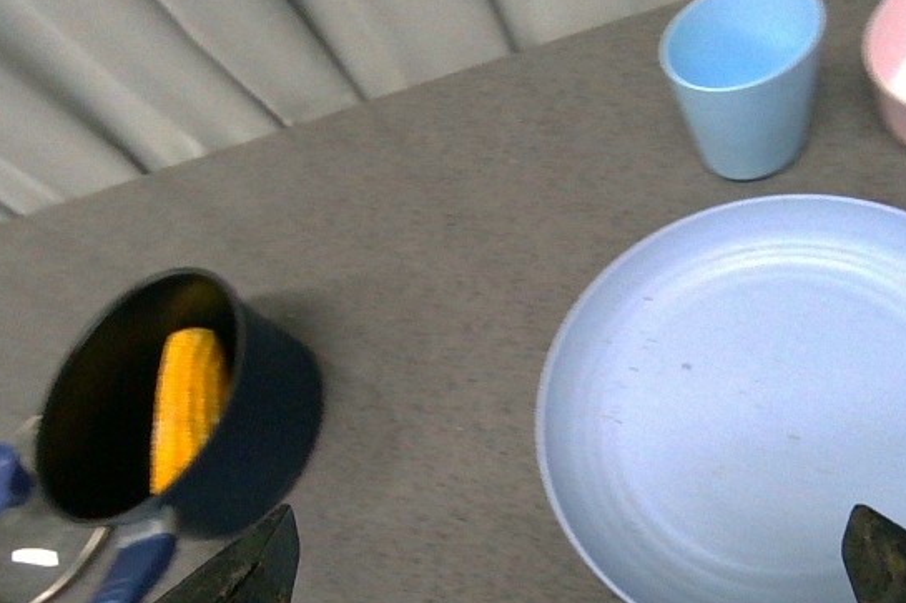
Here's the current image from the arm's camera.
remaining stroke from fingertips to the corn at (x=192, y=374) = 31.7 cm.
the corn at (x=192, y=374) left/right of gripper = Left.
